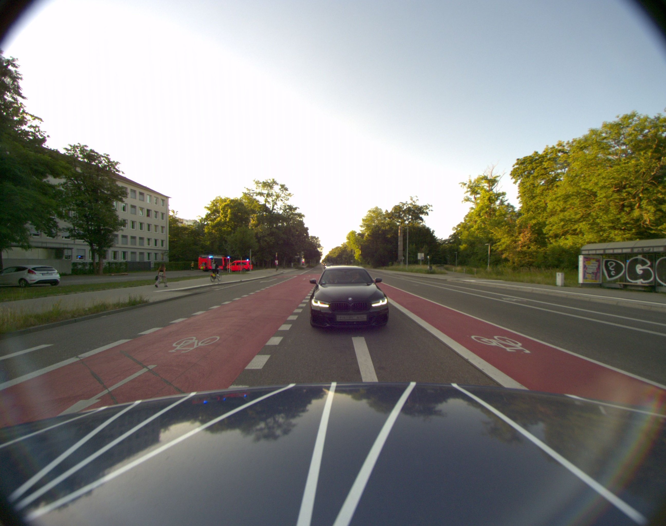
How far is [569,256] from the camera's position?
76.9 ft

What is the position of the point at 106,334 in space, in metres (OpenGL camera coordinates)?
(-5.81, -1.75, -5.96)

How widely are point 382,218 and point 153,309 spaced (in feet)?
247

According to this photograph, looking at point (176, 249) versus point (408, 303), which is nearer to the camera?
point (408, 303)

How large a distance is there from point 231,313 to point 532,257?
115 ft

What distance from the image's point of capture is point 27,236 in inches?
583

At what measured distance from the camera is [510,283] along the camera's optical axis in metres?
19.8

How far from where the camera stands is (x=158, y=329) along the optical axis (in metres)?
6.39

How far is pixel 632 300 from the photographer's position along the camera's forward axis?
34.4 ft

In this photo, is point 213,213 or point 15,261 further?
point 213,213

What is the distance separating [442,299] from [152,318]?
1140 cm

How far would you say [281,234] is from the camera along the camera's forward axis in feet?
173

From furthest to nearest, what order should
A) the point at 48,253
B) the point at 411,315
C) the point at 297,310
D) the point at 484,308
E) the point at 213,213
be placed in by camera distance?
the point at 213,213 → the point at 48,253 → the point at 484,308 → the point at 297,310 → the point at 411,315

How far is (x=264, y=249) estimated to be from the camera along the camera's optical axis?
2101 inches

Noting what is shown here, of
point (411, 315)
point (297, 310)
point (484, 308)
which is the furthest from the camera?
point (484, 308)

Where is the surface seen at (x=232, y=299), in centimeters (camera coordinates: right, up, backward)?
(-490, -165, -1132)

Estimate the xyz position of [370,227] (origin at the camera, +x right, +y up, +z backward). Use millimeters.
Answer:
(11881, 12733, -77664)

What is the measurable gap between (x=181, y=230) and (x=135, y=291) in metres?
63.9

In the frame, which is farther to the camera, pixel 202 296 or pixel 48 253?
pixel 48 253

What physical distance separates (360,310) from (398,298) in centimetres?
621

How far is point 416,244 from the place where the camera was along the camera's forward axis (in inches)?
2457

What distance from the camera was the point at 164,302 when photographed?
1050 cm

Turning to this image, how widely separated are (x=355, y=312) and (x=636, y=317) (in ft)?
33.0
